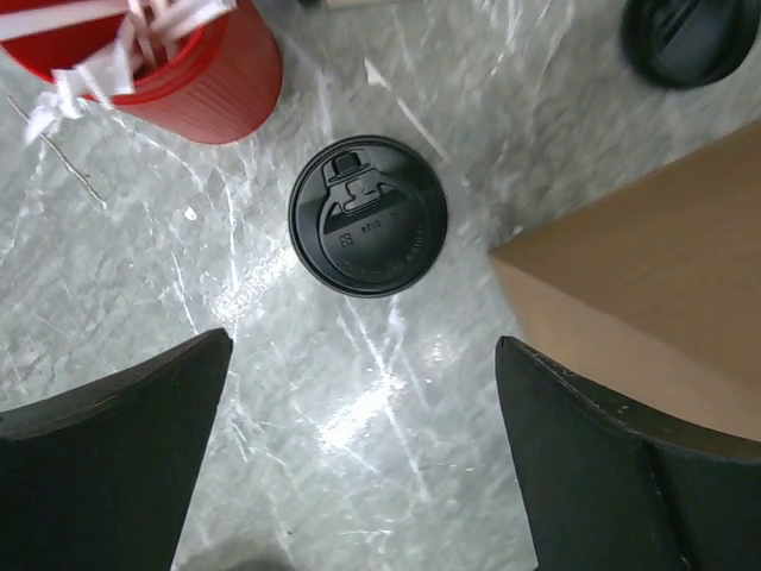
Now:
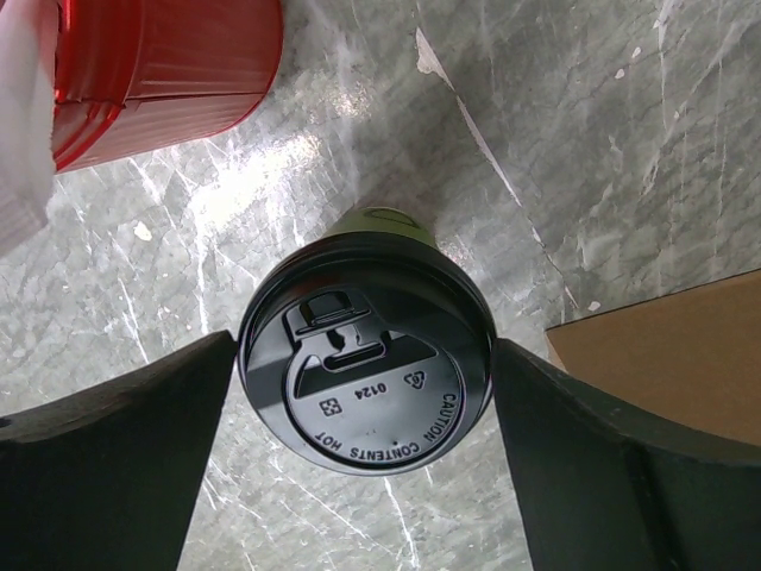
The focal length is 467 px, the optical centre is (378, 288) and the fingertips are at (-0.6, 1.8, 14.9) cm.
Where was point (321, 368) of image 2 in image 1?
[341, 213]
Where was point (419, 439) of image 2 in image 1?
[402, 259]
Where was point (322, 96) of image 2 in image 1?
[310, 106]
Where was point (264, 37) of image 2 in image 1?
[273, 67]
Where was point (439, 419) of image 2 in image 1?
[413, 245]
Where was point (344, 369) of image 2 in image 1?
[354, 214]
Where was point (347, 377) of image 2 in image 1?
[356, 218]
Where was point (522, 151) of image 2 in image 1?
[444, 126]
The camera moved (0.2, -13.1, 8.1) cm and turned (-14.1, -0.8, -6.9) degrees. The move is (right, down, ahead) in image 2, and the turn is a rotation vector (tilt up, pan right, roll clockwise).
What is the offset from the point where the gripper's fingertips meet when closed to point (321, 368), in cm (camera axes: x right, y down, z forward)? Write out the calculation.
In image 1: (341, 213)
Lens distortion: small
Corrected for the turn = (341, 213) rotated by (14.1, 0.8, 6.9) degrees = (362, 84)
Disparity in y = 84 - 368 = -284 px
Pixels from centre = 84 - 288 = -204 px
Depth = (focal length × move down - pixels from centre × move ahead) / disparity = (467 × (-13.1) - (-204) × 8.1) / (-284) = (-6117.7 - (-1652.4)) / (-284) = -4465.3 / (-284) = 15.7 cm
Right of the camera = (x - centre x) × depth / focal length = (321 - 378) × 15.7 / 467 = -1.9 cm
Down from the camera = (y - centre y) × depth / focal length = (368 - 288) × 15.7 / 467 = 2.7 cm
From the fingertips = (right, down, depth) - fingertips = (-1.9, 2.7, 15.7) - (-0.6, 1.8, 14.9) = (-1.3, 0.9, 0.8) cm
Is that point where the fingertips would close? maybe
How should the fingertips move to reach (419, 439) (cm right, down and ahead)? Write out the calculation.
In image 1: (402, 259)
Lens distortion: small
Corrected for the turn = (402, 259) rotated by (14.1, 0.8, 6.9) degrees = (420, 143)
Disparity in y = 143 - 439 = -296 px
Pixels from centre = 143 - 288 = -145 px
Depth = (focal length × move down - pixels from centre × move ahead) / disparity = (467 × (-13.1) - (-145) × 8.1) / (-296) = (-6117.7 - (-1174.5)) / (-296) = -4943.2 / (-296) = 16.7 cm
Right of the camera = (x - centre x) × depth / focal length = (419 - 378) × 16.7 / 467 = 1.5 cm
Down from the camera = (y - centre y) × depth / focal length = (439 - 288) × 16.7 / 467 = 5.4 cm
From the fingertips = (right, down, depth) - fingertips = (1.5, 5.4, 16.7) - (-0.6, 1.8, 14.9) = (2.1, 3.6, 1.8) cm
Is that point where the fingertips would close? no
